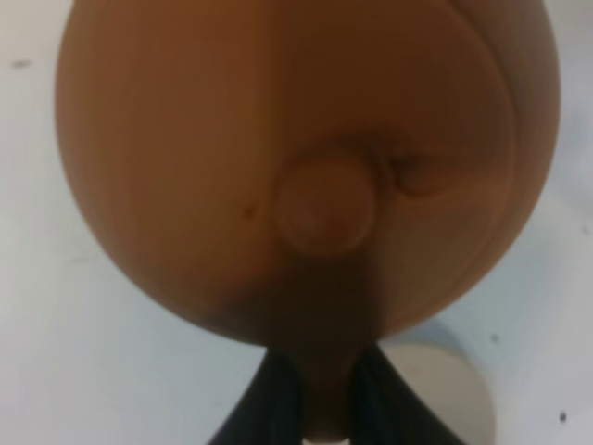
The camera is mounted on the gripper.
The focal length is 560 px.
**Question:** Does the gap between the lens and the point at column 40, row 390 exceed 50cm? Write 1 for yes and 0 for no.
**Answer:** 0

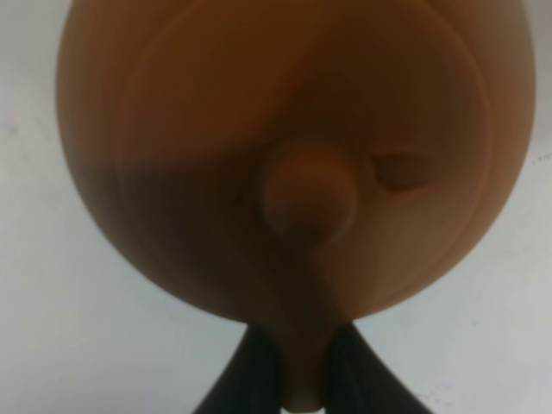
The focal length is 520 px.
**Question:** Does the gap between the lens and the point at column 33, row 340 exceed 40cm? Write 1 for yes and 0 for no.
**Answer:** 0

